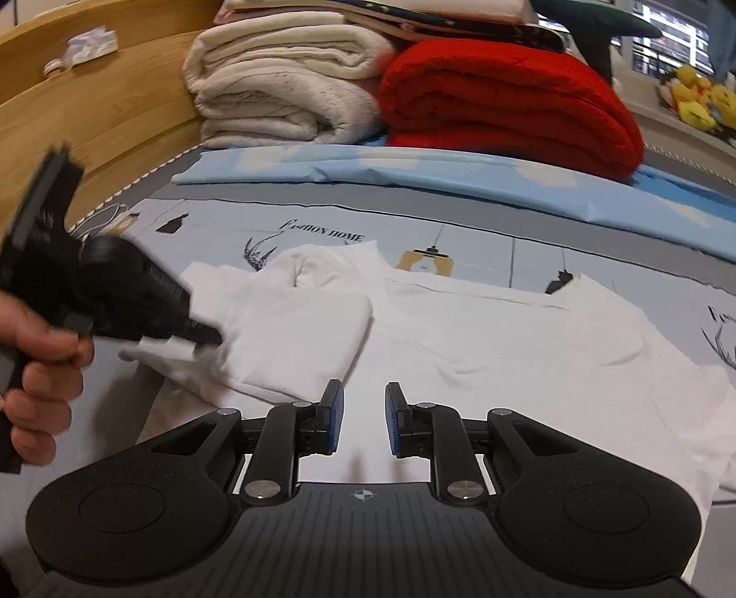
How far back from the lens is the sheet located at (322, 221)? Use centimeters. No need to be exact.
48

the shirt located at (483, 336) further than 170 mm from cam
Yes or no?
Yes

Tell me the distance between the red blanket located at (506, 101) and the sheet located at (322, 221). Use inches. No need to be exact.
17

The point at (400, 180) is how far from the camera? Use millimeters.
544

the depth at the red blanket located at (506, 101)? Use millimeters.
524

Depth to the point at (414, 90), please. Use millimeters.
581

